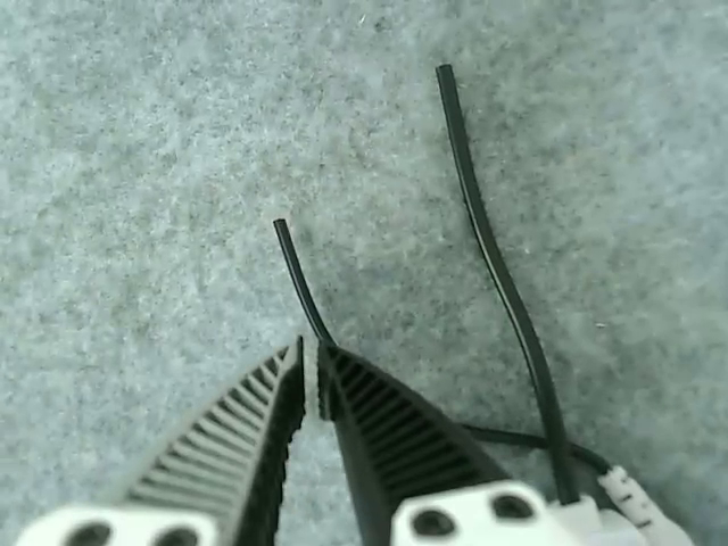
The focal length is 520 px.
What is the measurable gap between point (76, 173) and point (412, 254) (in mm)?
106

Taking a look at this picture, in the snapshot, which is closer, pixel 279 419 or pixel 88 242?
pixel 279 419

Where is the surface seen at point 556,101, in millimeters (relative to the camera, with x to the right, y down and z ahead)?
(58, -47, 147)

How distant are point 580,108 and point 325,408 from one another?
4.26 inches

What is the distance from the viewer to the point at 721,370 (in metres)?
0.14

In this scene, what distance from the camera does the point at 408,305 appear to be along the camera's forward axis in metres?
0.14

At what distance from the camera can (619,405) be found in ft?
0.45

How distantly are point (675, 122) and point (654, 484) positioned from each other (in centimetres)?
9.7

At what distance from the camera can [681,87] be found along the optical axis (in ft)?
0.47

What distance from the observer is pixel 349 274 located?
0.15 m

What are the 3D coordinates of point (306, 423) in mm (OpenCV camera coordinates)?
(-13, 43, 144)

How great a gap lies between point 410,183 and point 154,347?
0.291 ft

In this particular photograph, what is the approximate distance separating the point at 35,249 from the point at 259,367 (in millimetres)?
94

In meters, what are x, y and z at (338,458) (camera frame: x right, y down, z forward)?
(-0.004, 0.052, 0.142)

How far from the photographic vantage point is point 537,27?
0.15m

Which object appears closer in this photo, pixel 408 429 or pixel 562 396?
pixel 408 429

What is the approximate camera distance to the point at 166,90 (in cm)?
16.1

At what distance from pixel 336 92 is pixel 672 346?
11.7 centimetres

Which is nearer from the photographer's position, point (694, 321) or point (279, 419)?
point (279, 419)

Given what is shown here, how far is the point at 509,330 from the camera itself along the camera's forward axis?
0.14m

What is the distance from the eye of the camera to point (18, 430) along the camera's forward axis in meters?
0.15
